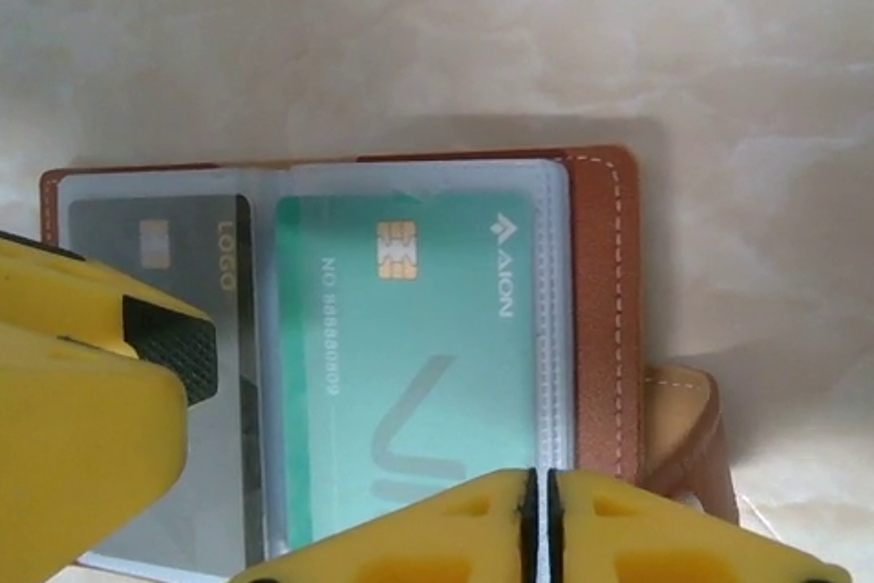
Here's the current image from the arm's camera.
With x counting up from the image's left edge, would assigning the teal card near (421, 370)'s x to the dark card near (165, 236) by mistake give an x that is too large or too small?
A: too large
B: too small

A

From the camera's view, the space between the dark card near (165, 236) and the teal card near (421, 370) lies on which side of the dark card near (165, 236), right or left?
A: right
B: left

A

A caption banner slides in from one edge of the photo. From which edge, bottom or top, must it come to cover the teal card near (421, 370) before the dark card near (165, 236)?
A: top
B: bottom

B

Which vertical line of a 3x3 composition grid lies farther from the card holder near (598, 278): left or right?
A: right
B: left

B

